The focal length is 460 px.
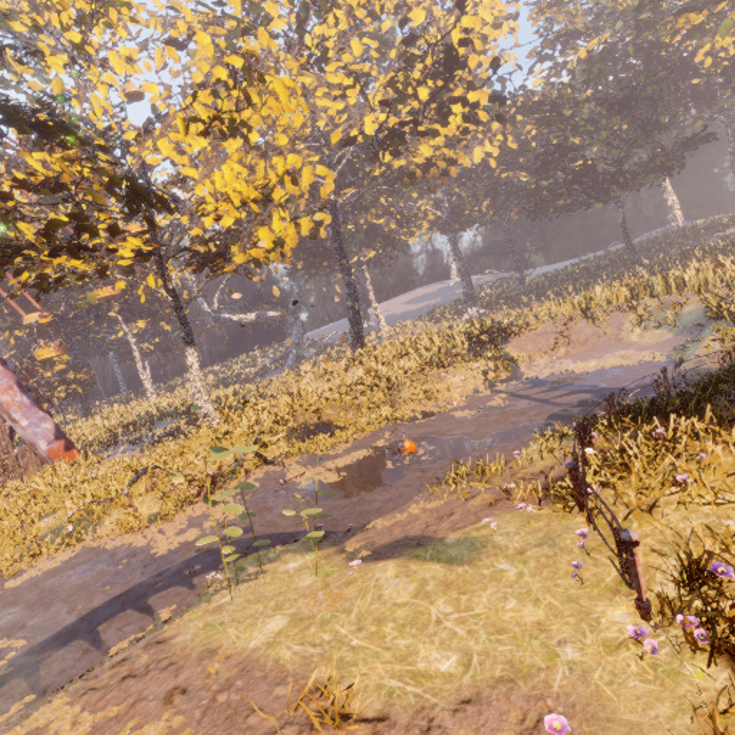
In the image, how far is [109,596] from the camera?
883cm

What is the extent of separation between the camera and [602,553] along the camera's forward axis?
573cm

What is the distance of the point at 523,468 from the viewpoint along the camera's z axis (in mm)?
10015

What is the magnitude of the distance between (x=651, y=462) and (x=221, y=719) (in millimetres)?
6769

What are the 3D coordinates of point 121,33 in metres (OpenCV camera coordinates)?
(-8.58, -11.55, 15.67)

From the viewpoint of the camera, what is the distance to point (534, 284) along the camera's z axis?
55.7 metres

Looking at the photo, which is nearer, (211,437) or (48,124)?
(48,124)

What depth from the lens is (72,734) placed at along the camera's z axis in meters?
4.65

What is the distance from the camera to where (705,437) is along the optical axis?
6964mm

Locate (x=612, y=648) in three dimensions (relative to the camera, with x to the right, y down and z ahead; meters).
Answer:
(2.27, 2.64, 4.41)

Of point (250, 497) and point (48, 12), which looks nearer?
point (250, 497)

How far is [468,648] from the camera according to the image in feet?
15.6

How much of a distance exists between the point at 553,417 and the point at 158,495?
12372 mm

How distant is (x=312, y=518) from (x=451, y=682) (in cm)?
646

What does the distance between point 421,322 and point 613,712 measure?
58.3 meters

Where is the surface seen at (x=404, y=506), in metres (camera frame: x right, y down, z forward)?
(0.76, 3.00, 9.90)

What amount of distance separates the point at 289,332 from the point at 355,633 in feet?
211

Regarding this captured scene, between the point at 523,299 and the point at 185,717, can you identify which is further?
the point at 523,299

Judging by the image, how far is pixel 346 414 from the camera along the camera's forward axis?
1982 cm

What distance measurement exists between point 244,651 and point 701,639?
15.6 ft

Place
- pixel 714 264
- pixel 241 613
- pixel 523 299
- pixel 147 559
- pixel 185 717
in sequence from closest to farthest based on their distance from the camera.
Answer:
pixel 185 717 < pixel 241 613 < pixel 147 559 < pixel 714 264 < pixel 523 299

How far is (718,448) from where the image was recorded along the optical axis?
611 cm

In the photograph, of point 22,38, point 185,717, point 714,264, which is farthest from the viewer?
point 714,264
